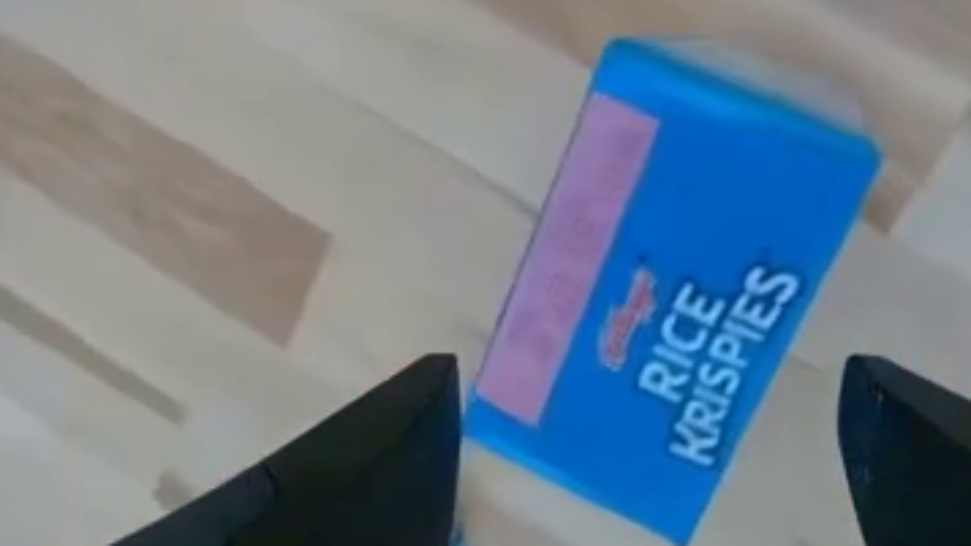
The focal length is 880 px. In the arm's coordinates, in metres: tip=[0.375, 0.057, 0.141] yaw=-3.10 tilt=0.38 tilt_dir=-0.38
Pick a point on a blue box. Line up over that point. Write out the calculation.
Blue box: at (711, 186)
Going straight down, the gripper lands at: (694, 340)
Error right in the picture ≈ 0.002 m
Error up in the picture ≈ 0.023 m
Picture right, in the arm's axes = (cos(yaw), sin(yaw)) = (cos(-3.10), sin(-3.10)) = (-0.999, -0.042)
Picture up, in the arm's axes = (-sin(yaw), cos(yaw)) = (0.042, -0.999)
Move = error right · picture right + error up · picture up = 0.002 · (-0.999, -0.042) + 0.023 · (0.042, -0.999) = (-0.001, -0.023) m
Target = tip + move = (0.375, 0.057) + (-0.001, -0.023) = (0.374, 0.034) m
Length of the move = √((-0.001)² + (-0.023)²) = 0.023 m
Lined up before moving (within 0.02 m)? 0.023 ≥ 0.02, so no
